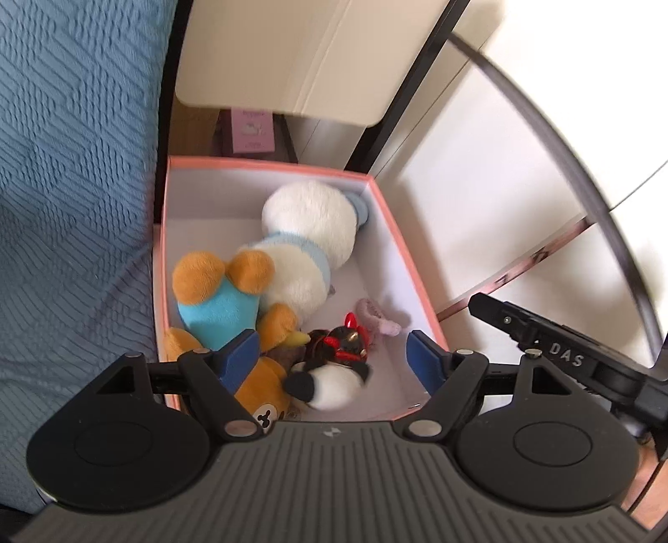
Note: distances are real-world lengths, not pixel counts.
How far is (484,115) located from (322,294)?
38.8 centimetres

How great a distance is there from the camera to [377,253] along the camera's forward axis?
48.6 cm

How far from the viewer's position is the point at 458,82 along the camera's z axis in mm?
480

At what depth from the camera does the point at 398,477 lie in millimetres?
48

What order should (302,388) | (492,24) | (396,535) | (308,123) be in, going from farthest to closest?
1. (308,123)
2. (492,24)
3. (302,388)
4. (396,535)

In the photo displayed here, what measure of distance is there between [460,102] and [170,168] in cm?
47.8

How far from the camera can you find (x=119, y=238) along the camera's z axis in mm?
356

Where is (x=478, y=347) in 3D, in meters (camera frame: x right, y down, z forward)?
(0.216, 0.120, 0.442)

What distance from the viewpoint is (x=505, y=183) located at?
0.42m

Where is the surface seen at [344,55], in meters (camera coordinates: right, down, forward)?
(0.009, -0.275, 0.347)

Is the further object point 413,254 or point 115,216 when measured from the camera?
point 413,254

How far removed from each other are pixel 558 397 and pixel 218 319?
257mm

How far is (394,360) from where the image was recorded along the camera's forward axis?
0.43 metres

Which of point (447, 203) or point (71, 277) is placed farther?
point (447, 203)

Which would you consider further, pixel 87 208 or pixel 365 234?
pixel 365 234

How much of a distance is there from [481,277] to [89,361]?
22.15 inches

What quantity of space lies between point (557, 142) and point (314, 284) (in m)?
0.39

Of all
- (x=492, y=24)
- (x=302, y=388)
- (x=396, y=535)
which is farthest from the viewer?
(x=492, y=24)

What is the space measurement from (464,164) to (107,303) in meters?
0.57

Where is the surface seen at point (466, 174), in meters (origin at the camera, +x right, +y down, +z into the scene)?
(0.215, -0.155, 0.481)

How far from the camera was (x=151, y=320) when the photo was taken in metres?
0.36

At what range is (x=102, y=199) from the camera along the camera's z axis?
1.018 feet

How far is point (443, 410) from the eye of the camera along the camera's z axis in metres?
0.07
